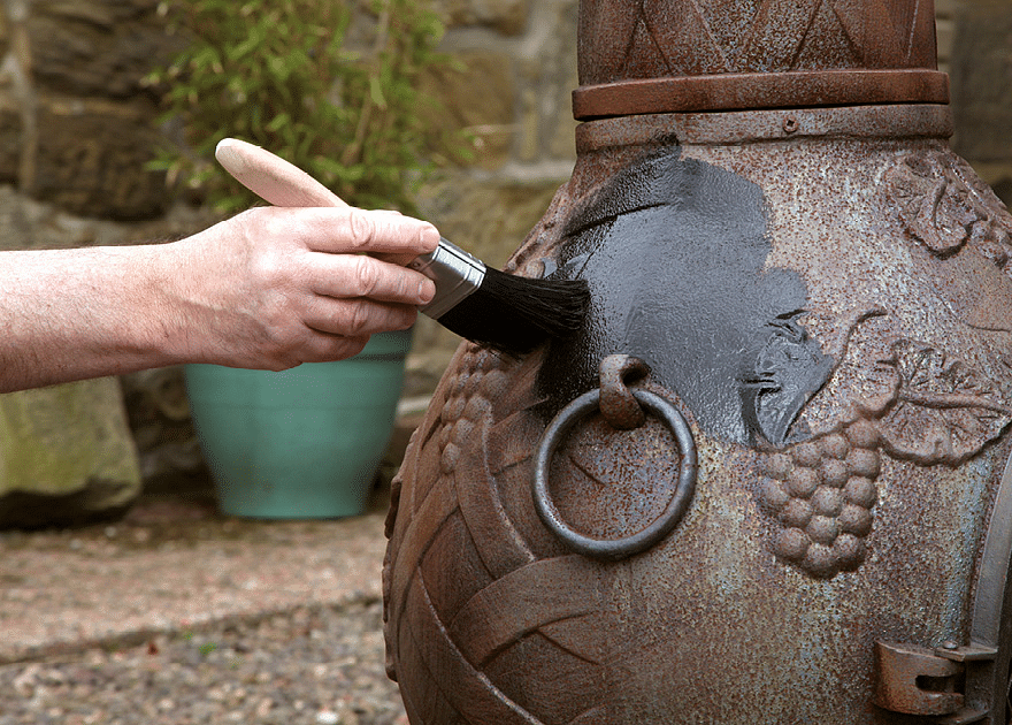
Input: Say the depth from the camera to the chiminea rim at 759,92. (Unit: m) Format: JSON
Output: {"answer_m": 0.936}
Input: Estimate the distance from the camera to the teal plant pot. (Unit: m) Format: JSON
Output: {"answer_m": 2.034}
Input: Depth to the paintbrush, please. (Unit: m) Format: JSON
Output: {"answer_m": 0.897}
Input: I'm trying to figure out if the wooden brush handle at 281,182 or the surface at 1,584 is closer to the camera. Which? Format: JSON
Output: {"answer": "wooden brush handle at 281,182"}
